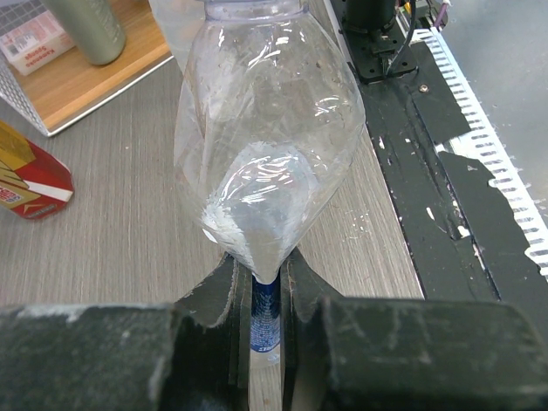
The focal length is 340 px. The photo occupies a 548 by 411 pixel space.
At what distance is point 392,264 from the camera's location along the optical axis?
32.2cm

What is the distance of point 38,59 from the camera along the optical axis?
485 mm

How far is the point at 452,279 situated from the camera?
1.013ft

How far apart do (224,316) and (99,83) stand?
0.492 m

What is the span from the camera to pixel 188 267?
0.347 metres

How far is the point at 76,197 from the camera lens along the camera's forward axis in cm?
40.2

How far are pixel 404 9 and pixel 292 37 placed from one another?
1.495 ft

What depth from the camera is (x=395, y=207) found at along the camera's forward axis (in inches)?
13.64

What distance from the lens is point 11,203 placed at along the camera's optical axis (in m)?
0.353

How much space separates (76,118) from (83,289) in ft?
0.767

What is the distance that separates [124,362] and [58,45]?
60.0 centimetres

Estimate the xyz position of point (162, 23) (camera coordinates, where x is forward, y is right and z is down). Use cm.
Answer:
(30.1, -9.9, -16.1)

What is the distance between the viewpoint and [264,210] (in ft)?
0.322

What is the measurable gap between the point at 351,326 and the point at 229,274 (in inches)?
2.79

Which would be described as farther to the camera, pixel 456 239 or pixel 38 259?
pixel 38 259

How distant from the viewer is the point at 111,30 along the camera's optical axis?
455mm

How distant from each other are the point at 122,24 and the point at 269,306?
1.794 feet

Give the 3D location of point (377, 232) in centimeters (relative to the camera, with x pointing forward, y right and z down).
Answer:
(33.7, 10.2, 2.7)

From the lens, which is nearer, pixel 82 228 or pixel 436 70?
pixel 82 228

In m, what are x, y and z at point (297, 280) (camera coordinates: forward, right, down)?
(0.096, 0.007, 0.021)

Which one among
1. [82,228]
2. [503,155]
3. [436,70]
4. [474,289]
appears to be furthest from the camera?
[436,70]

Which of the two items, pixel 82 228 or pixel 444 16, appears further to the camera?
pixel 444 16

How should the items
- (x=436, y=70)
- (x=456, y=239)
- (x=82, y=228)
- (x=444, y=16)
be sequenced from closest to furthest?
(x=456, y=239), (x=82, y=228), (x=436, y=70), (x=444, y=16)
